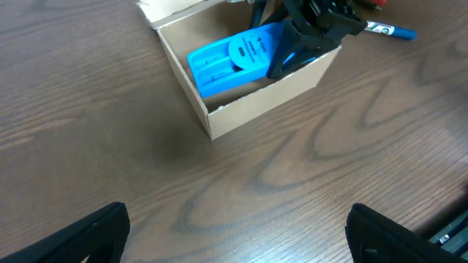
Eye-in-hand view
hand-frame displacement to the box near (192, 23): left: 2.3 inches, up: 2.5 inches, forward: 11.1 inches
